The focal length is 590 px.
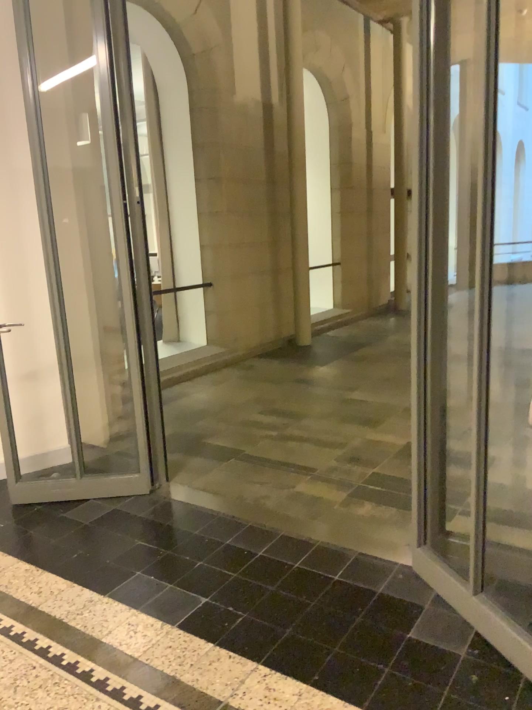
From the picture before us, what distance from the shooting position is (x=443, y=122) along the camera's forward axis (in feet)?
7.40

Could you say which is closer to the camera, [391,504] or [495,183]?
[495,183]

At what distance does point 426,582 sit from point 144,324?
201 centimetres

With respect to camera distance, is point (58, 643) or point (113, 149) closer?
point (58, 643)

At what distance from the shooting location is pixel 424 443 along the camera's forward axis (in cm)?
263

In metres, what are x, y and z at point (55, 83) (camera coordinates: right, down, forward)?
(-1.33, -1.68, 3.75)

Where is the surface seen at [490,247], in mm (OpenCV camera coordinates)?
(736, -327, 1922)

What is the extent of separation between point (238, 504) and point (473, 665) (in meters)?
1.54

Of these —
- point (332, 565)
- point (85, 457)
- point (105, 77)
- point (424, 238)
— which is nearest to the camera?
point (424, 238)

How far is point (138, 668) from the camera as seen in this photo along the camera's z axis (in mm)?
2084

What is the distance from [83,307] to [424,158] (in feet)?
9.49

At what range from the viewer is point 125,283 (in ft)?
10.9

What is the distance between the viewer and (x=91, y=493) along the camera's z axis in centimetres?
346

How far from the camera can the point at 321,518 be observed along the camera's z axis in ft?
10.1

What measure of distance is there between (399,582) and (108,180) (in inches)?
94.8

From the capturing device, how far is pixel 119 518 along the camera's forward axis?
3193mm

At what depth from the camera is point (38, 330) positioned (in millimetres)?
3881

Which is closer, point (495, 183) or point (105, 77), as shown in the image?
point (495, 183)

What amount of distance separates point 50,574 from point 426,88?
2.60m

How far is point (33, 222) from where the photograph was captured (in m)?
3.63

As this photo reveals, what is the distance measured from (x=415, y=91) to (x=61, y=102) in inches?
100

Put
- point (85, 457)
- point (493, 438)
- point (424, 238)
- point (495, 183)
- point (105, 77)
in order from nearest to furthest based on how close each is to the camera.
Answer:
1. point (495, 183)
2. point (493, 438)
3. point (424, 238)
4. point (105, 77)
5. point (85, 457)

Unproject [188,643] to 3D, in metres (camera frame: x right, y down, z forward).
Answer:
(-0.28, 1.10, 2.19)
